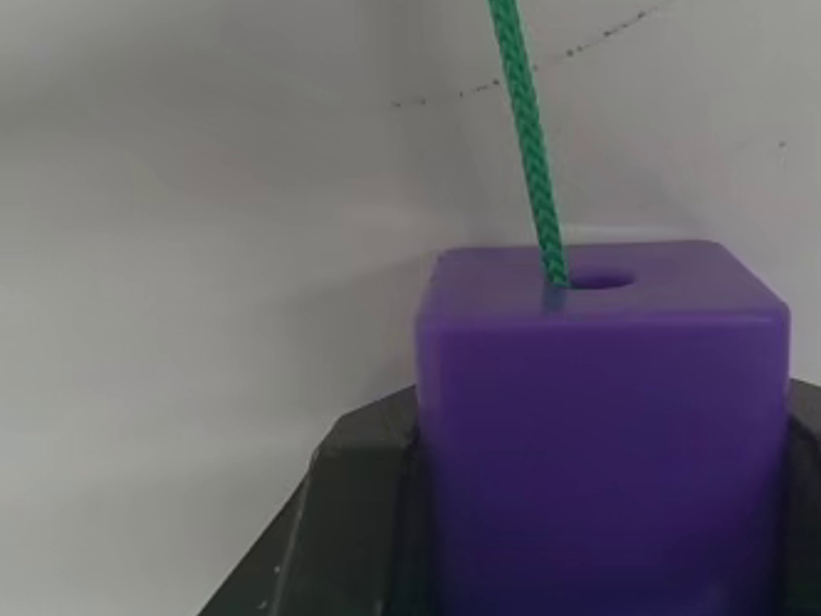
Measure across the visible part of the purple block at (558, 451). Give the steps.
True size: about 2.7 cm
Edges: (430, 455), (783, 444)
Apparent size = sqrt((783 - 430)^2 + (455 - 444)^2) = 353 px
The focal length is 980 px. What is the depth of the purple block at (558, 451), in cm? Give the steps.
Distance = focal length * true size / apparent size = 980 * 2.7 / 353 = 7.5 cm
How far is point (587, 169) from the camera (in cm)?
9.7
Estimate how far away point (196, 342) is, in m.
0.105
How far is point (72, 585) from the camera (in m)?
0.116
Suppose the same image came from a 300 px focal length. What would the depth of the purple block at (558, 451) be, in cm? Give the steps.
Distance = focal length * true size / apparent size = 300 * 2.7 / 353 = 2.3 cm
